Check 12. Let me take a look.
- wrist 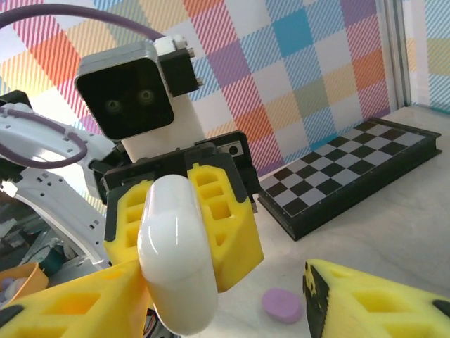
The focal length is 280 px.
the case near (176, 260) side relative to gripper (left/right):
left
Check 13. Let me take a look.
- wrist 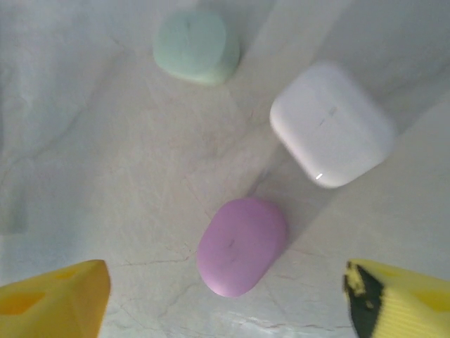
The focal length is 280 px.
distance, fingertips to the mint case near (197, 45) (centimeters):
13
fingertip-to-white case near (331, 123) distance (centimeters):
9
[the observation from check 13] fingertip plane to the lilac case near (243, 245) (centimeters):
5
